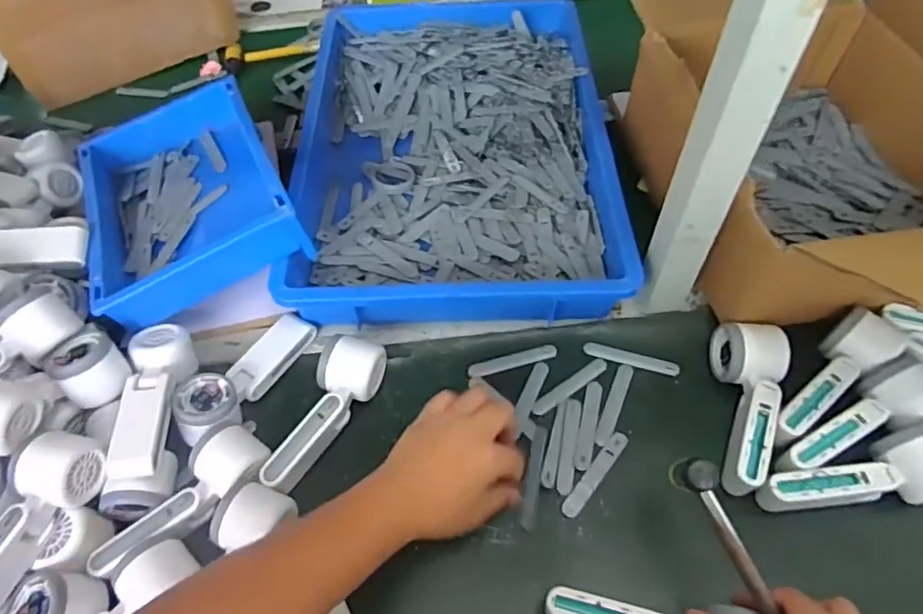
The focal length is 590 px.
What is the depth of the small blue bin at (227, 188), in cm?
67.4
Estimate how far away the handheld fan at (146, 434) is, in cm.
57.0
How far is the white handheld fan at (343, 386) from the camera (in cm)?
56.8
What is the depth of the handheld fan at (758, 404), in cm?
54.8
